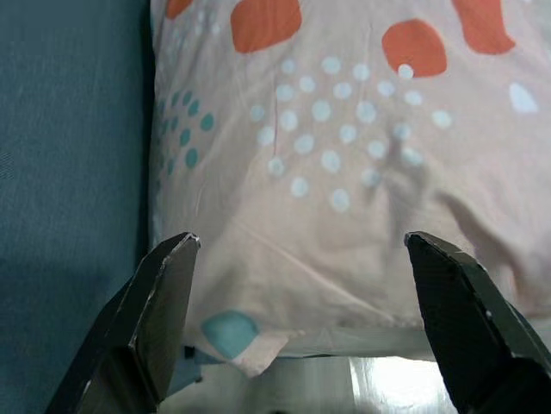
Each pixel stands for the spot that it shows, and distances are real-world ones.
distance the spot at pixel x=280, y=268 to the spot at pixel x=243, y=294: 0.031 m
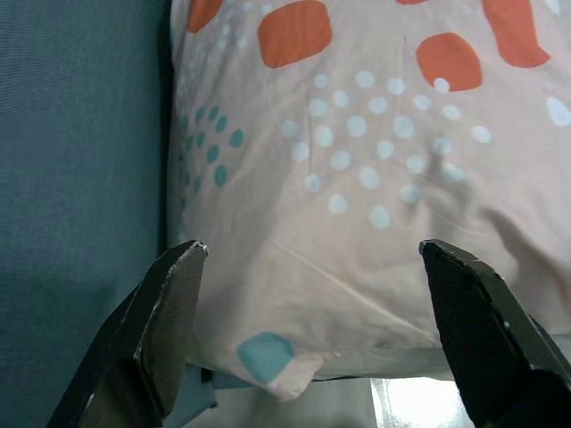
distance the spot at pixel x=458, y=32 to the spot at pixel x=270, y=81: 0.140 m
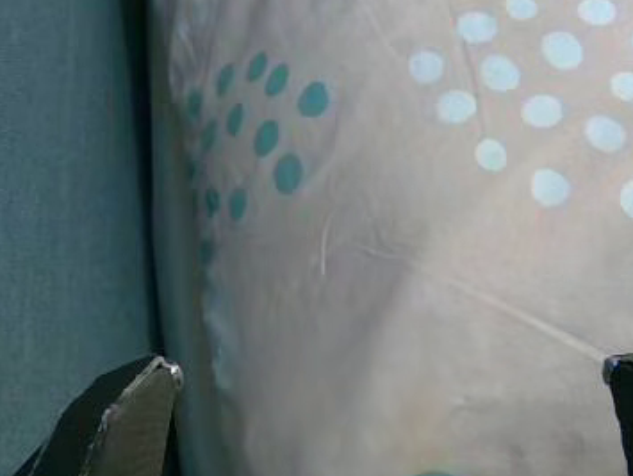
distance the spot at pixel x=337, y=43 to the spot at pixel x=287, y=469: 0.155 m
